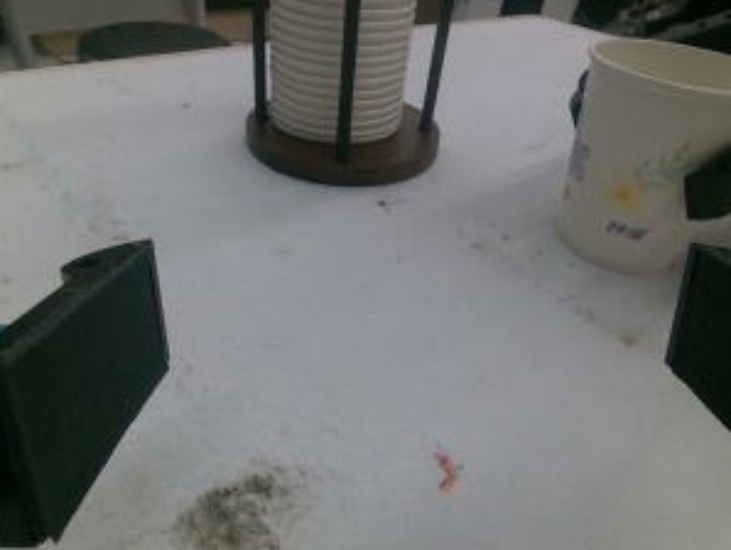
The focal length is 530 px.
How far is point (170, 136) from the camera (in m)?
0.290
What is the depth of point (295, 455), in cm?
14.2
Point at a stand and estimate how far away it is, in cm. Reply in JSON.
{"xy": [347, 160], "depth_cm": 26.0}
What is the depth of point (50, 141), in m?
0.272
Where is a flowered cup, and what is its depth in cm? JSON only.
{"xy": [648, 160], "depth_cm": 19.7}
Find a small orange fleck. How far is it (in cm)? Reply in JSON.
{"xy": [450, 470], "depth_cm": 14.3}
